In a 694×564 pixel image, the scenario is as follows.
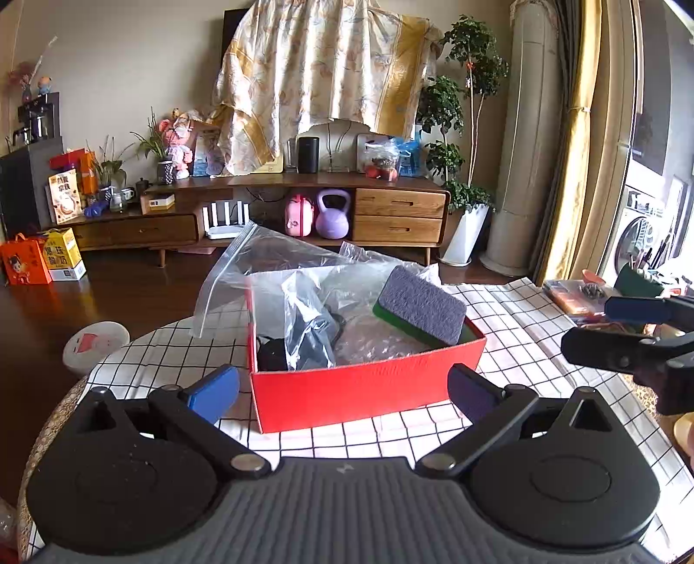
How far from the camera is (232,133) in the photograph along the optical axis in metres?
1.536

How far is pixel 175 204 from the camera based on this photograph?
1.602m

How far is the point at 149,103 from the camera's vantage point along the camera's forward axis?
147.8 centimetres

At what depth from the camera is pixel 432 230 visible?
175.5cm

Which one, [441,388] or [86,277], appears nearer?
[441,388]

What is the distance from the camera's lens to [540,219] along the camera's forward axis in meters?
1.657

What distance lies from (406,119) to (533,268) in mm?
1166

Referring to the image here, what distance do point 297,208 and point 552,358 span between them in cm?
142.4

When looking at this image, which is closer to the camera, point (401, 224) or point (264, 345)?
point (264, 345)

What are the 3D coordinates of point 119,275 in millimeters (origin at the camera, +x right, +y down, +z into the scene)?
(-1327, -79, 1598)

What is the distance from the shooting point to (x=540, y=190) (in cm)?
157.1

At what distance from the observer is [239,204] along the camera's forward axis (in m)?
1.738

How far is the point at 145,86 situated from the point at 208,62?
43.0 centimetres

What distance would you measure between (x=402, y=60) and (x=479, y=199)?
91.2cm

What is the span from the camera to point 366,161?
1.705 m

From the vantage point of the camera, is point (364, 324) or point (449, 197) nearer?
point (364, 324)

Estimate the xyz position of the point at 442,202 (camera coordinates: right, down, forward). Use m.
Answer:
(0.539, -0.471, 1.670)

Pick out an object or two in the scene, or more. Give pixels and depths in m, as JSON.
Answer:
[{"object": "wooden TV cabinet", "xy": [400, 204], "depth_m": 1.658}, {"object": "red box", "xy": [368, 395], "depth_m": 0.352}, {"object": "checked tablecloth", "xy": [521, 329], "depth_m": 0.561}]
